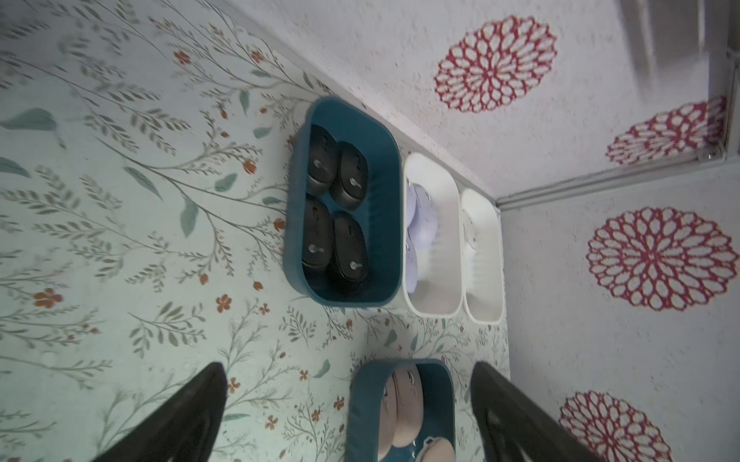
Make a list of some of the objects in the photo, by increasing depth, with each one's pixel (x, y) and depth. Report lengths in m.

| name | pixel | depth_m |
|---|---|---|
| black computer mouse | [318, 240] | 0.325 |
| blue plastic bin | [369, 383] | 0.336 |
| white computer mouse | [388, 410] | 0.340 |
| black computer mouse | [323, 164] | 0.348 |
| black computer mouse | [349, 266] | 0.350 |
| black computer mouse | [349, 189] | 0.373 |
| white computer mouse | [409, 396] | 0.375 |
| blue plastic bin | [379, 216] | 0.405 |
| white computer mouse | [411, 272] | 0.410 |
| white computer mouse | [411, 201] | 0.452 |
| white computer mouse | [422, 231] | 0.471 |
| white plastic bin | [438, 293] | 0.477 |
| white plastic bin | [484, 301] | 0.567 |

